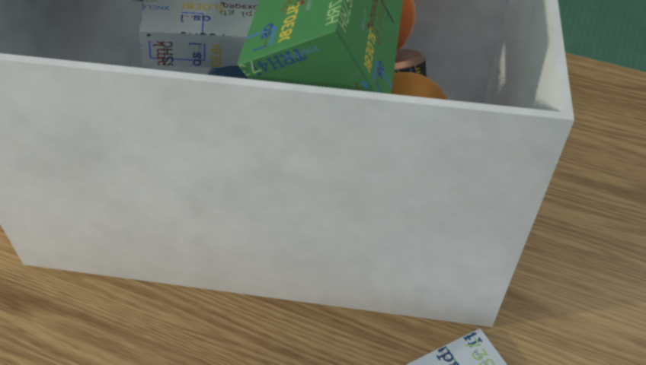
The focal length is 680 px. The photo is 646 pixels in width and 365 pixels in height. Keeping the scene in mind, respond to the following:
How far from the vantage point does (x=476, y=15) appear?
612 mm

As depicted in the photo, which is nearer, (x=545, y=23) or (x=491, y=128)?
(x=491, y=128)

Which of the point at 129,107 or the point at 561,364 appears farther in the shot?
the point at 561,364

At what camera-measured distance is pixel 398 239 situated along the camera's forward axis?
1.499ft

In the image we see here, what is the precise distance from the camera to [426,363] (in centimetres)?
49.3

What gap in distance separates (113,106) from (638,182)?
47.0 cm

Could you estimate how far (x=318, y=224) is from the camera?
45.8 centimetres

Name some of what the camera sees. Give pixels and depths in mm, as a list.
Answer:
- box (194, 32): 495 mm

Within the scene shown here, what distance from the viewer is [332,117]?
1.252 feet

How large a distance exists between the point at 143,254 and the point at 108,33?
9.87 inches

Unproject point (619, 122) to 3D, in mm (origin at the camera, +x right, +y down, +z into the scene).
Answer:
(294, -59, 674)

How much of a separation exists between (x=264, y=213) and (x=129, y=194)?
0.09 m

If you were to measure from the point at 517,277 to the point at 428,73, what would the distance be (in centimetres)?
22.6

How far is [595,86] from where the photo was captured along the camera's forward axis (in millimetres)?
710

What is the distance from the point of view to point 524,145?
0.38 m

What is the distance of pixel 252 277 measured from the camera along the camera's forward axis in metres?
0.52

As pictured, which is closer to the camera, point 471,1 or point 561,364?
point 561,364

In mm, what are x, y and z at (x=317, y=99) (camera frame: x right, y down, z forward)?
(-3, -46, 373)
